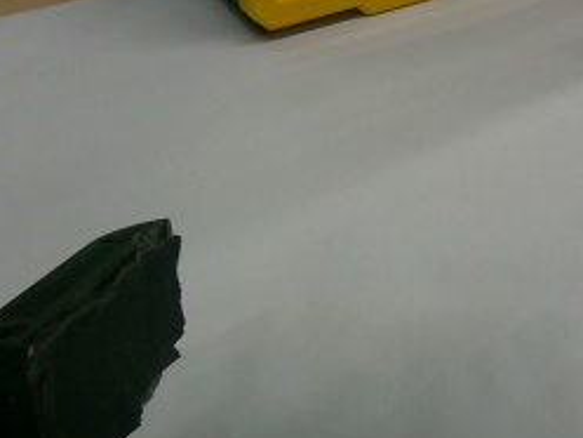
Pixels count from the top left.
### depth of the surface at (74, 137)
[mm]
Around 262mm.

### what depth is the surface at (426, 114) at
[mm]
Somewhere near 250mm.

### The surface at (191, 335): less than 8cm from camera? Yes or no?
no

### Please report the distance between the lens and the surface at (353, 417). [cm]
Looks like 15cm.

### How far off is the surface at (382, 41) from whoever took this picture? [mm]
Its depth is about 302mm.

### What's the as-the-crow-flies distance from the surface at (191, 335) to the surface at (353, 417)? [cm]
Roughly 6cm in a straight line.

